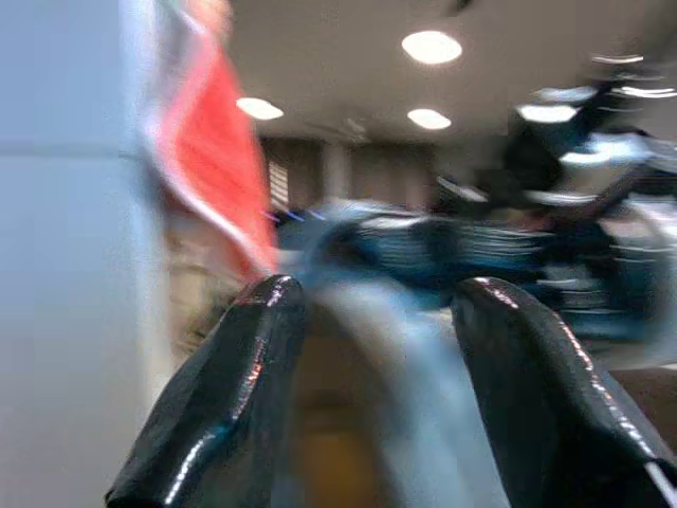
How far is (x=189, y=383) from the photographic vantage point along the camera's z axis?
6.3cm

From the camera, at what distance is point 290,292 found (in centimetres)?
8.9

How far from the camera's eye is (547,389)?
0.064 metres

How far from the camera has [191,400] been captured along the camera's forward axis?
0.198 feet

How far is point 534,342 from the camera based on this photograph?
0.069 meters

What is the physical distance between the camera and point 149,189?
14.02 inches

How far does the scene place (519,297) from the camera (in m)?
0.083

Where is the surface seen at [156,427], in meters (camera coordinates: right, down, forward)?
(-0.026, 0.024, 0.059)

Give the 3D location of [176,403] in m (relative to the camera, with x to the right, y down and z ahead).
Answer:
(-0.024, 0.021, 0.061)

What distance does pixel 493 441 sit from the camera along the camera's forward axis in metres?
0.082

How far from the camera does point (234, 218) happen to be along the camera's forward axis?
1.421 ft

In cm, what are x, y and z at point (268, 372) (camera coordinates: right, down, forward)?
(-1.2, 1.8, 6.7)
